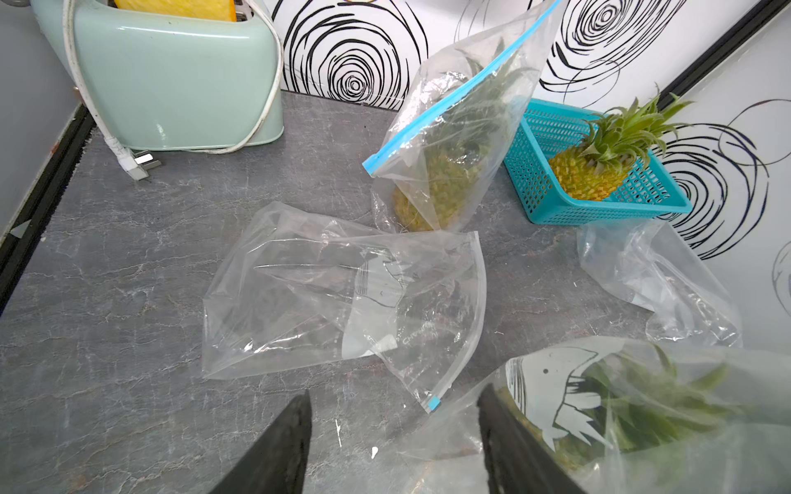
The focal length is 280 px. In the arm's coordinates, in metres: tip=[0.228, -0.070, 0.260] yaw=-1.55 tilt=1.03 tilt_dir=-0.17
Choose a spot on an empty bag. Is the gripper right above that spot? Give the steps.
Empty bag: pixel (342, 300)
Going straight down, the gripper lands at: (323, 418)
Gap right in the picture ≈ 0.008 m
Gap up in the picture ≈ 0.128 m
Picture right, in the arm's axes = (cos(yaw), sin(yaw)) = (cos(-1.55), sin(-1.55)) = (0.021, -1.000)
Picture up, in the arm's axes = (-sin(yaw), cos(yaw)) = (1.000, 0.021)
Move = gap right × picture right + gap up × picture up = 0.008 × (0.021, -1.000) + 0.128 × (1.000, 0.021) = (0.128, -0.005) m
Target = tip + move = (0.228, -0.070) + (0.128, -0.005) = (0.356, -0.075) m
Length of the move = √(0.128² + (-0.005)²) = 0.128 m
Lined up (within 0.02 m)? 0.128 ≥ 0.02, so no
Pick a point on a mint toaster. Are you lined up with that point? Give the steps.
Mint toaster: pixel (170, 76)
Going straight down, the gripper lands at: (323, 418)
Gap right in the picture ≈ -0.220 m
Gap up in the picture ≈ 0.316 m
Picture right, in the arm's axes = (cos(yaw), sin(yaw)) = (cos(-1.55), sin(-1.55)) = (0.021, -1.000)
Picture up, in the arm's axes = (-sin(yaw), cos(yaw)) = (1.000, 0.021)
Move = gap right × picture right + gap up × picture up = -0.220 × (0.021, -1.000) + 0.316 × (1.000, 0.021) = (0.311, 0.227) m
Target = tip + move = (0.228, -0.070) + (0.311, 0.227) = (0.539, 0.157) m
Length of the move = √(0.311² + 0.227²) = 0.385 m
Lined up (within 0.02 m)? 0.385 ≥ 0.02, so no
